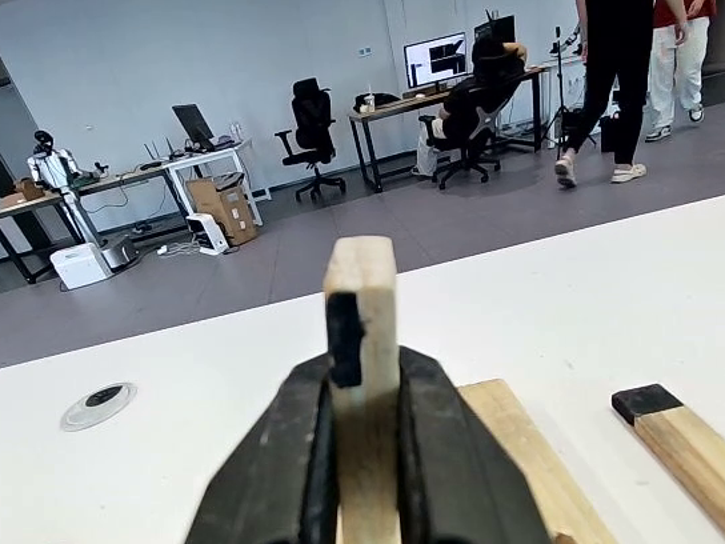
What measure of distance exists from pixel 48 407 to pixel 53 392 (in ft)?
0.084

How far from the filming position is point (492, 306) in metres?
0.383

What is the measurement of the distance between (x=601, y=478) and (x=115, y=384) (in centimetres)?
43.8

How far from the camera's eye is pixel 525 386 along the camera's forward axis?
27.9 centimetres

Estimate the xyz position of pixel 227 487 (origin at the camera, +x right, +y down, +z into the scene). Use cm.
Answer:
(-2.0, 3.2, 5.9)

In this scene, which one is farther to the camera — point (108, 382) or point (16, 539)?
point (108, 382)

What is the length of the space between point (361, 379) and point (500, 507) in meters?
0.031

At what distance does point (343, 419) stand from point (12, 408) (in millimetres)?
513

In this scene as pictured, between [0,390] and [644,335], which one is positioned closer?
[644,335]

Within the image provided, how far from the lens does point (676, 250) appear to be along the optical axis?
1.277 feet

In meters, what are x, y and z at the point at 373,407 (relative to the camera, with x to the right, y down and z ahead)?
(0.002, 0.026, 0.074)

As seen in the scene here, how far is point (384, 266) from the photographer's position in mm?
77

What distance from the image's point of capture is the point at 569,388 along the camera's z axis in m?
0.268

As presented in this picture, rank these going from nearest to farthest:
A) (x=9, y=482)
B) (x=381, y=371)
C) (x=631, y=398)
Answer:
(x=381, y=371) → (x=631, y=398) → (x=9, y=482)

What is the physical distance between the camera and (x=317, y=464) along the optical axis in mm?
64

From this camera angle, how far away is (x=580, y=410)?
24.9cm

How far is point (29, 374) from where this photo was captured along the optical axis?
19.04 inches

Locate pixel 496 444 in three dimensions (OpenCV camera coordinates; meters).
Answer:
(0.022, 0.028, 0.062)

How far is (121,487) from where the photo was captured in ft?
0.953

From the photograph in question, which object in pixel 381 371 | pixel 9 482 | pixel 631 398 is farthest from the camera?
pixel 9 482

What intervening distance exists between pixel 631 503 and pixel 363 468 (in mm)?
188

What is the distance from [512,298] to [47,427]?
0.460m

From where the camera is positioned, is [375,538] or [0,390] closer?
[375,538]
